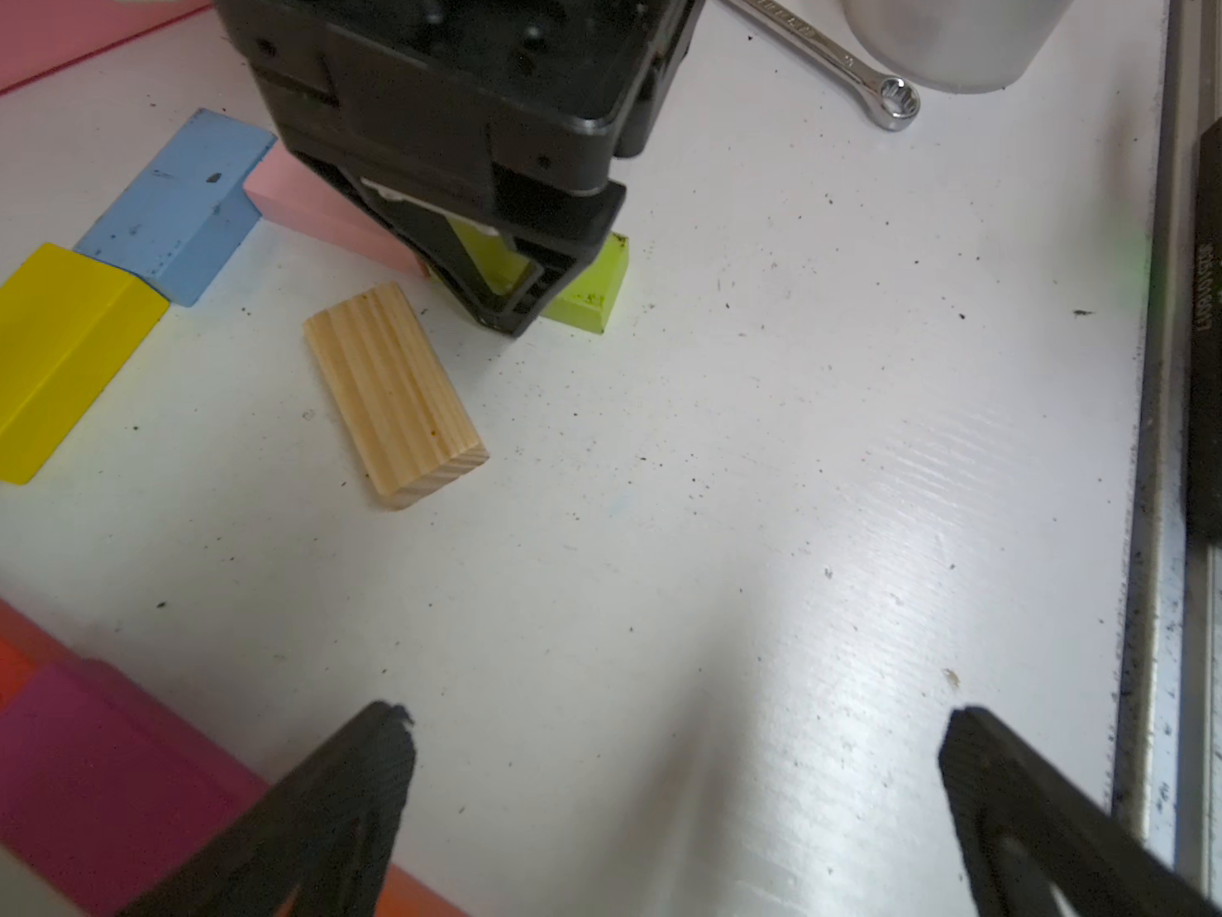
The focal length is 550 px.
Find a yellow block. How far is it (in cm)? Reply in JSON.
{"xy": [73, 350], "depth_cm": 15.2}
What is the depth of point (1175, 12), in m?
0.292
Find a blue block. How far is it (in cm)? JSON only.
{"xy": [179, 219], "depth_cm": 16.9}
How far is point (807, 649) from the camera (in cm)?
15.7
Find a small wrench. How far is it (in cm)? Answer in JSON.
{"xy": [890, 98], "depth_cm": 23.7}
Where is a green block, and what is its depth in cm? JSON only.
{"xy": [586, 302], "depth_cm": 17.6}
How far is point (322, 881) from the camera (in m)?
0.079
